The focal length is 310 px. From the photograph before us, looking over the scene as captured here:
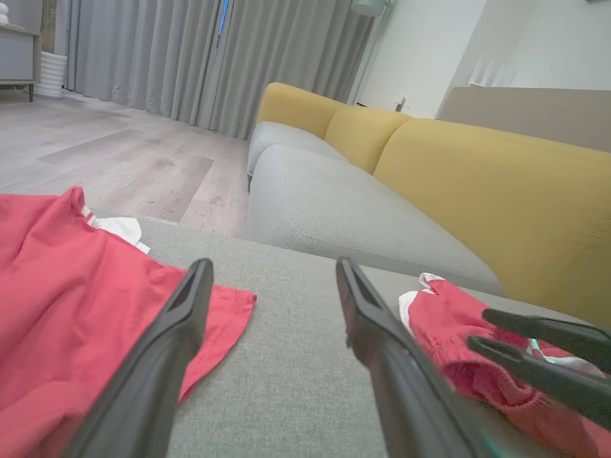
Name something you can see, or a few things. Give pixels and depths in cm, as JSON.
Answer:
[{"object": "shorts", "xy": [450, 324], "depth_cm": 33.6}]

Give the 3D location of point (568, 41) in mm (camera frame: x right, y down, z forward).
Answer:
(1186, -847, 1491)

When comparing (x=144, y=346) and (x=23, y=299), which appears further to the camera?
(x=23, y=299)

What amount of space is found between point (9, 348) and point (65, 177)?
1.416m

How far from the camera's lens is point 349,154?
6.747 feet

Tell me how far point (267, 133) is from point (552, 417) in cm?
189.3

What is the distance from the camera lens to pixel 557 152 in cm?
81.9

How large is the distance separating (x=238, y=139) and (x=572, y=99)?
2.850 m

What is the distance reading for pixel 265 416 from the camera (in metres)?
0.185

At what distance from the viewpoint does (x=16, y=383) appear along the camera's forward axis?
0.426 feet

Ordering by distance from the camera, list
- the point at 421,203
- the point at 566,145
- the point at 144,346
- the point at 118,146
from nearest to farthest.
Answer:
the point at 144,346
the point at 566,145
the point at 421,203
the point at 118,146

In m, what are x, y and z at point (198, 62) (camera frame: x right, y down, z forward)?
(-1.102, -1.716, 3.144)

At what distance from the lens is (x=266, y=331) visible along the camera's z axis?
0.827ft

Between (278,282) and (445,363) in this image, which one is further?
(278,282)

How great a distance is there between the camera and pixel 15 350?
0.137 metres

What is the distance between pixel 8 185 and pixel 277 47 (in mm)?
2911

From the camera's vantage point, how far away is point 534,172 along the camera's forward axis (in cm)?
83.4

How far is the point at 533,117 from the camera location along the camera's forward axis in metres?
1.261
